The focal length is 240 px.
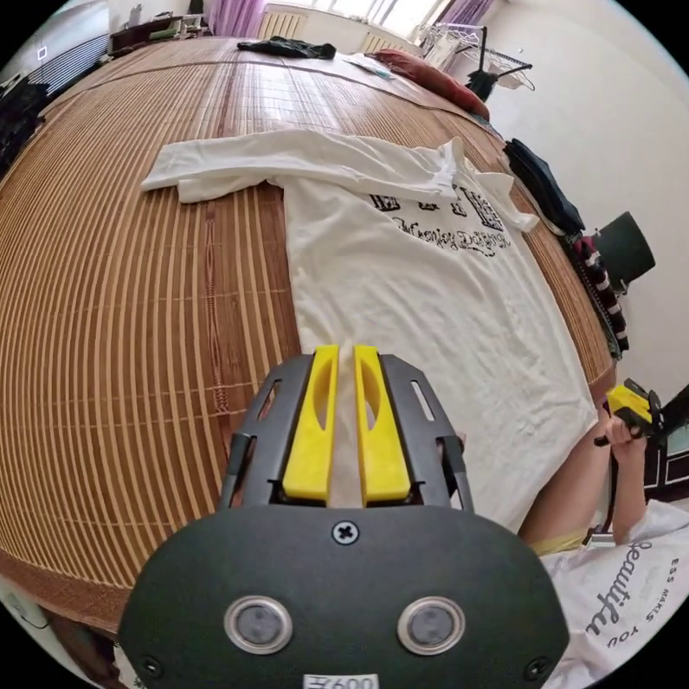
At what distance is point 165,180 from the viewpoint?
0.224 metres

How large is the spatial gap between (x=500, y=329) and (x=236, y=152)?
19.45 inches

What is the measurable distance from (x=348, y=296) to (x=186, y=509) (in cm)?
25.7

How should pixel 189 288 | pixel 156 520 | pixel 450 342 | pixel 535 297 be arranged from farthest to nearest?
pixel 535 297 > pixel 450 342 > pixel 189 288 > pixel 156 520

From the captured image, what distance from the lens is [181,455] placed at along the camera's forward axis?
16.1 centimetres

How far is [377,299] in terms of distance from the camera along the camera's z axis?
0.893ft

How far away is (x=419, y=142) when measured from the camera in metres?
0.494

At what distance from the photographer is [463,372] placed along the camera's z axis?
0.286m

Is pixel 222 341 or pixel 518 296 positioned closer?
pixel 222 341

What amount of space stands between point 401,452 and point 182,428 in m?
0.185

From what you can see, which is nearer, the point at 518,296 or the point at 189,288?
the point at 189,288

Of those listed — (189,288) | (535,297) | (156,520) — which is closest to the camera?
(156,520)

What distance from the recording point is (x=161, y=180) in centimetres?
22.2

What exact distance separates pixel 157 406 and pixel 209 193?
0.847 ft

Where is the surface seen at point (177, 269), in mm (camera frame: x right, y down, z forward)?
(-171, -77, 210)

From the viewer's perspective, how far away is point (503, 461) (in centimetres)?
26.8

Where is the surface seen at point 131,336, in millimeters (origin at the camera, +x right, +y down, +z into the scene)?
(-198, -9, 175)

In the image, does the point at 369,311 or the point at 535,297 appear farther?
the point at 535,297

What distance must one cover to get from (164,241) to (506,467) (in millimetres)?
511

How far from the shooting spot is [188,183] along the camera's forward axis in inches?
9.38

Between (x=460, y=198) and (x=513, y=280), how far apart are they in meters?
0.207

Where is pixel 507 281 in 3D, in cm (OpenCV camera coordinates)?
(31.0, -12.0, 39.6)

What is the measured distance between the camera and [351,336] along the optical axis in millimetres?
247
